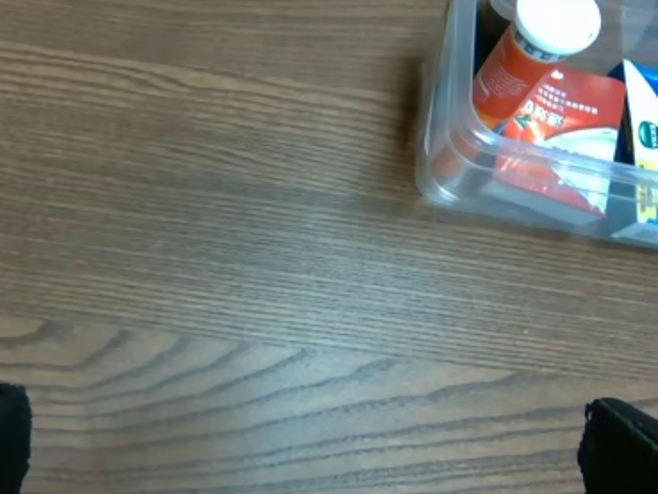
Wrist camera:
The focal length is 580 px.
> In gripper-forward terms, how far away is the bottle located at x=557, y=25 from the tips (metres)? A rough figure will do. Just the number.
0.17
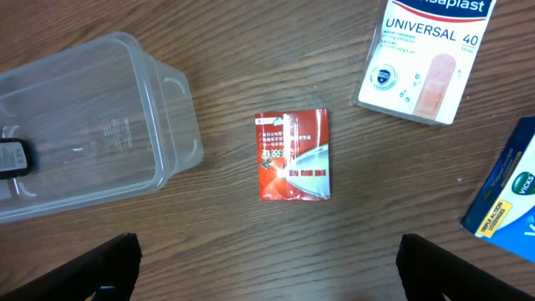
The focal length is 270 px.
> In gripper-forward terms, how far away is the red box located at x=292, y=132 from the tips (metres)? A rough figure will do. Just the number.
0.17
